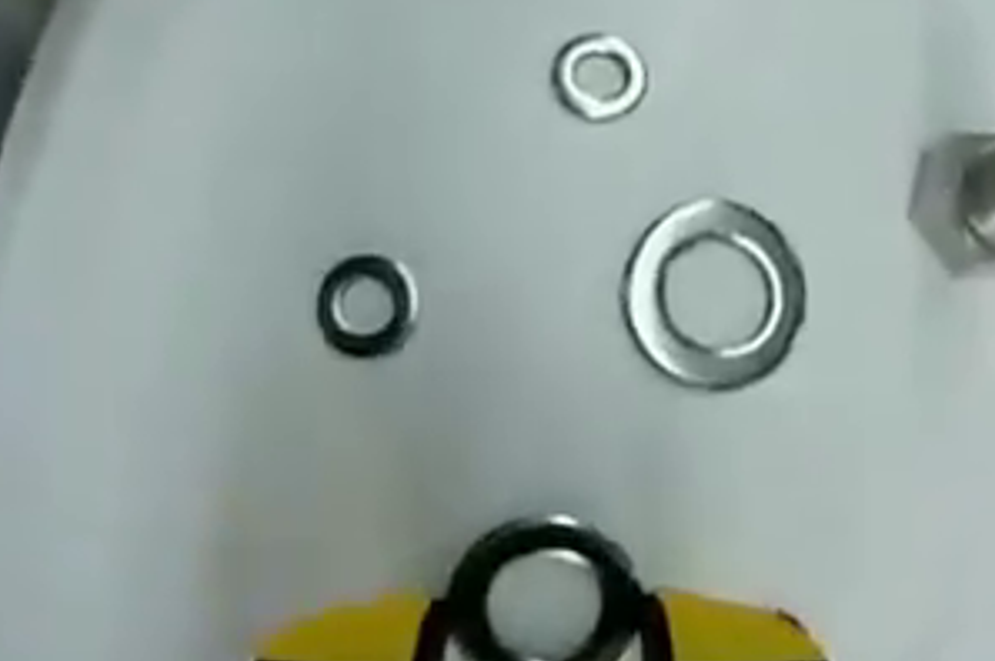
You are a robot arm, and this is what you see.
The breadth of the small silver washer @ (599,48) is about 1.9 cm.
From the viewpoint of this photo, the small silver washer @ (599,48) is 14.3 cm away.
